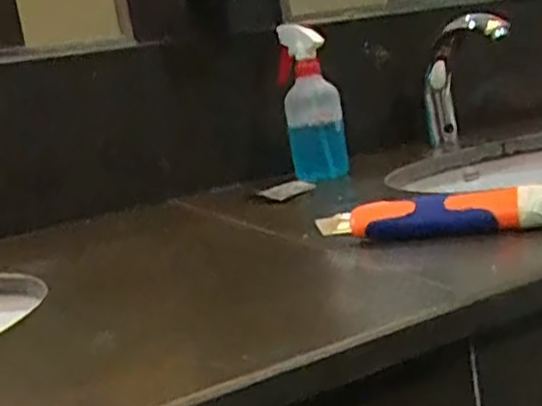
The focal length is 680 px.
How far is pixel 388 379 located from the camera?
1.080 feet

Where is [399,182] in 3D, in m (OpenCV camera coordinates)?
(0.163, -0.026, 0.860)

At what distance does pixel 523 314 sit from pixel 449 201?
0.374ft

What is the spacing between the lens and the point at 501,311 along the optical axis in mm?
355

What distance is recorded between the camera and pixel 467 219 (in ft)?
1.485

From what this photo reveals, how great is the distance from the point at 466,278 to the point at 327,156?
357mm

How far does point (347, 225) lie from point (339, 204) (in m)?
0.188

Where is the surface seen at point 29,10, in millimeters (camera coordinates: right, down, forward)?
(-324, -259, 918)

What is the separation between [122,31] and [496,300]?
62.8 centimetres

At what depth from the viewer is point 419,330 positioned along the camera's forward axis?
1.089 feet

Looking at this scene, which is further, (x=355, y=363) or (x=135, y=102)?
(x=135, y=102)

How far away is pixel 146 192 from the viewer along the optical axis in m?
0.902

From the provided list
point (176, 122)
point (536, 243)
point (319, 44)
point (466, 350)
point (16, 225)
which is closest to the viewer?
point (466, 350)

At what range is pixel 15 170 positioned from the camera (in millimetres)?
901

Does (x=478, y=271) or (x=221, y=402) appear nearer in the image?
(x=221, y=402)

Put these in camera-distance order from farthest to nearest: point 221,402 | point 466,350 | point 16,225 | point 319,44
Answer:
point 16,225
point 319,44
point 466,350
point 221,402

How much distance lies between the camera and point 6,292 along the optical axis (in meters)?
0.607

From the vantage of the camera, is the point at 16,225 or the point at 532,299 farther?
the point at 16,225

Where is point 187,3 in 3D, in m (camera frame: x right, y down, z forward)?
(-0.097, -0.233, 0.792)

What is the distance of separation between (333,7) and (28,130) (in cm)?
41.5

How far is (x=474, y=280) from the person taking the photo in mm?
493

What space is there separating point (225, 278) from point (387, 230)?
0.142m

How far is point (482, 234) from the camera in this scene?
0.453 meters
